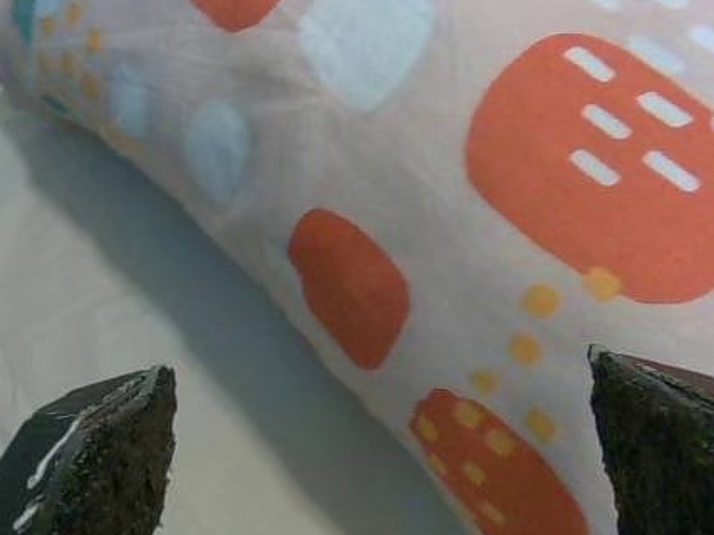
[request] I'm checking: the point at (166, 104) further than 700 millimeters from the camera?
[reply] Nope.
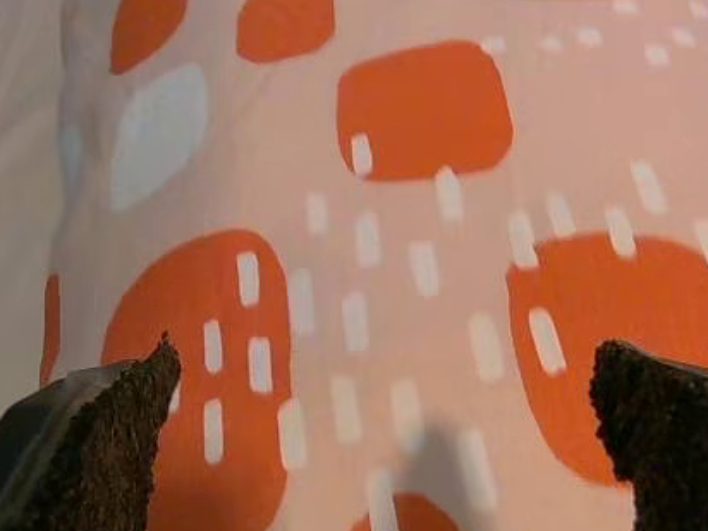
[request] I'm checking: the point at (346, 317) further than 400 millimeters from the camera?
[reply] Nope.
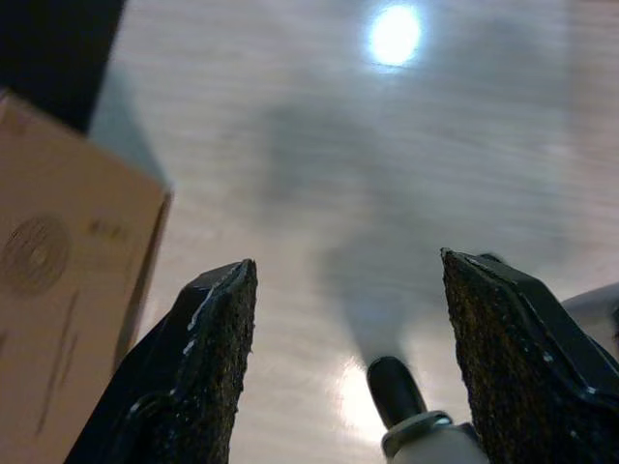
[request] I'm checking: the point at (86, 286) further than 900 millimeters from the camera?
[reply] Nope.
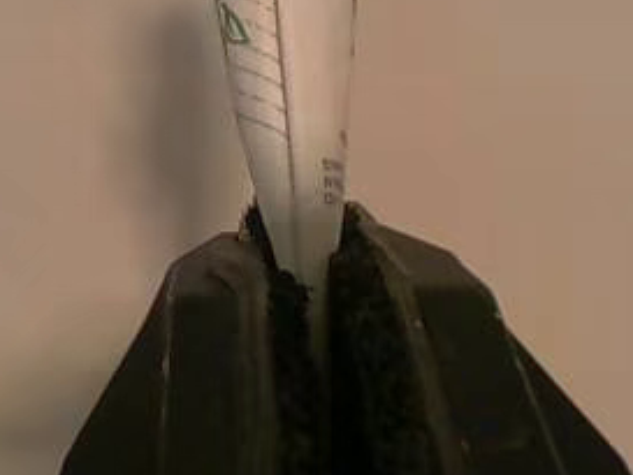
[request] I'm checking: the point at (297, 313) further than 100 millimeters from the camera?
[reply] Nope.
